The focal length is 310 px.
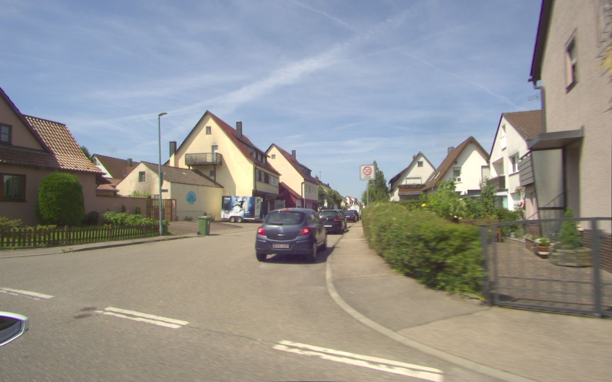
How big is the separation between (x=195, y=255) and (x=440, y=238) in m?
7.82

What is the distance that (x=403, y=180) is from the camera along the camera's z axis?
151ft

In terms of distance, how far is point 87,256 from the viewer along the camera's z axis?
396 inches

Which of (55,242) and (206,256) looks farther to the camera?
(55,242)

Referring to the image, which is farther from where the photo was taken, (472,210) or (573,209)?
(472,210)

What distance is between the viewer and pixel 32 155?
16988 mm

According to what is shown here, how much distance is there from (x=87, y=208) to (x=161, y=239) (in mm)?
7916

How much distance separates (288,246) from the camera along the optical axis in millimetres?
8372

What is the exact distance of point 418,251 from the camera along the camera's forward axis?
17.1 ft

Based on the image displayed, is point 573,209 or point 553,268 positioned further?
point 573,209

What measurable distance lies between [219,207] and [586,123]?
3155 centimetres

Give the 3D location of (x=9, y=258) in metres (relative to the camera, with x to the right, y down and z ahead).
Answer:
(-8.99, 1.80, 9.46)

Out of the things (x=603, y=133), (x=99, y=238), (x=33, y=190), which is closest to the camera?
(x=603, y=133)

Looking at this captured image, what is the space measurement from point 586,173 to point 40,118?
2690cm

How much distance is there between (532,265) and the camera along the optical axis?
7439 mm

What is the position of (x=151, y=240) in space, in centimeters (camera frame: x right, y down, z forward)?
(-714, 192, 1442)

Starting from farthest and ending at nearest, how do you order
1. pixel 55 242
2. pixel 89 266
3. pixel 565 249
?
pixel 55 242 → pixel 89 266 → pixel 565 249

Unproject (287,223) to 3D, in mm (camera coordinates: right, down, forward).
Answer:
(-546, 745, 8985)

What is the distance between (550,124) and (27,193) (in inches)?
921

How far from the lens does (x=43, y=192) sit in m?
15.8

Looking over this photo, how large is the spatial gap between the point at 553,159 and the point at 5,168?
899 inches

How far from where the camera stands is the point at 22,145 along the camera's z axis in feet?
56.3

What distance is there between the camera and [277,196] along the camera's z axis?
4469 cm
